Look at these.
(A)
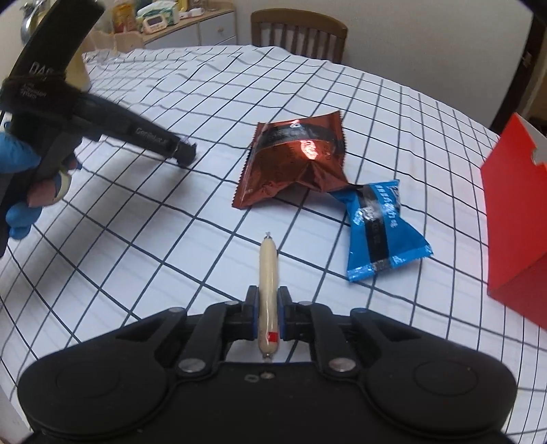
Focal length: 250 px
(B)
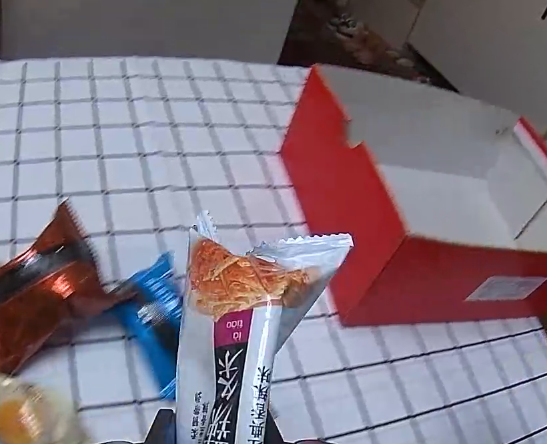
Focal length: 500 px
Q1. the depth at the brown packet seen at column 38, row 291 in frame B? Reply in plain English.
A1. The brown packet seen at column 38, row 291 in frame B has a depth from the camera of 25.7cm.

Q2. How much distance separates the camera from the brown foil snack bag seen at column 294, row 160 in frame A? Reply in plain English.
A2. Looking through the camera, the brown foil snack bag seen at column 294, row 160 in frame A is about 17.5cm away.

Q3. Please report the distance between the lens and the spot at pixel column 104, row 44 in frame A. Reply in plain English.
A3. The distance from the camera to the spot at pixel column 104, row 44 in frame A comes out to 45.0cm.

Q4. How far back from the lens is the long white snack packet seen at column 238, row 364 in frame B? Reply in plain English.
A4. The distance from the camera to the long white snack packet seen at column 238, row 364 in frame B is 10.7cm.

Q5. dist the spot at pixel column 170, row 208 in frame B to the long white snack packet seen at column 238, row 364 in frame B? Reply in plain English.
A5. In the real scene, the spot at pixel column 170, row 208 in frame B and the long white snack packet seen at column 238, row 364 in frame B are separated by 30.6cm, point to point.

